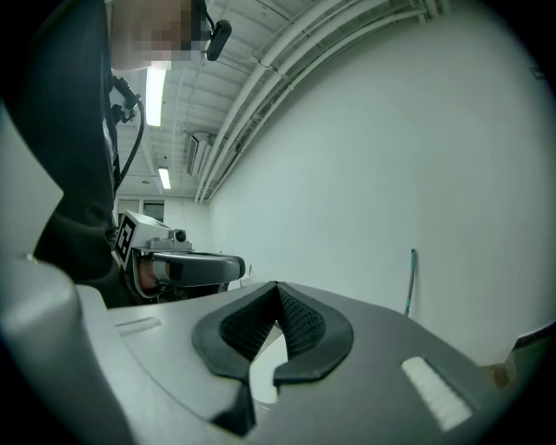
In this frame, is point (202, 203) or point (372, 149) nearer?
point (372, 149)

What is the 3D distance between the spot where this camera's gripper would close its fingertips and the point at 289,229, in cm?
106.9

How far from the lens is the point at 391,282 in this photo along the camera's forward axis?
0.545 m

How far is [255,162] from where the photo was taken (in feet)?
5.413

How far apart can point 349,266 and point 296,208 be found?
0.611 meters

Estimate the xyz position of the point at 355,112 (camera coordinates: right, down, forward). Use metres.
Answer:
(0.524, -0.699, 0.676)

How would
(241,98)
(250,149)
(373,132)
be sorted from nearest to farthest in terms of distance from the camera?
(373,132) → (241,98) → (250,149)

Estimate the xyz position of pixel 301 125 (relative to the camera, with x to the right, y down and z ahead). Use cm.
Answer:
(20.8, -83.1, 106.5)

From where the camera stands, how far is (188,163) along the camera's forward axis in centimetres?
207.2

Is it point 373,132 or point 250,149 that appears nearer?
point 373,132

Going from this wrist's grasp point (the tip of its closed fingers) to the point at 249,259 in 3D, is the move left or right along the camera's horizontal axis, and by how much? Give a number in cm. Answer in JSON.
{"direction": "left", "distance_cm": 38.7}

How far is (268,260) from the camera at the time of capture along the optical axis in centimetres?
139.5

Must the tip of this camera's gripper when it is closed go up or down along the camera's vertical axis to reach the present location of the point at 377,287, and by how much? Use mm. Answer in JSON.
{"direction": "down", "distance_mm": 364}

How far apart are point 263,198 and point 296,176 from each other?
519 mm

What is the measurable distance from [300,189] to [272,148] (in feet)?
2.175

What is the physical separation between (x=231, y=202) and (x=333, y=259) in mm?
1969

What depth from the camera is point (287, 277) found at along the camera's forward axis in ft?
3.855

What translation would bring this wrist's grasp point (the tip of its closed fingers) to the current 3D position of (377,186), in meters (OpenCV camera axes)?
(0.565, -0.218, 0.523)

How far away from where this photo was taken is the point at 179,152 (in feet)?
6.300

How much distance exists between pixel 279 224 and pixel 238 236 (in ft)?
3.292

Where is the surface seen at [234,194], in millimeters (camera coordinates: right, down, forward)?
(-740, -364, 2157)

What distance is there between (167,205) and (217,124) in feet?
10.038

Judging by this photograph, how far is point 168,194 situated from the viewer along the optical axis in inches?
126.03

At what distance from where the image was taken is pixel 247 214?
179.9cm

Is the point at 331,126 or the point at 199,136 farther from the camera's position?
the point at 199,136

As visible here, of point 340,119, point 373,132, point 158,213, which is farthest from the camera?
point 158,213

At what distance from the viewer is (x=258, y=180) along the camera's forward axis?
5.191ft
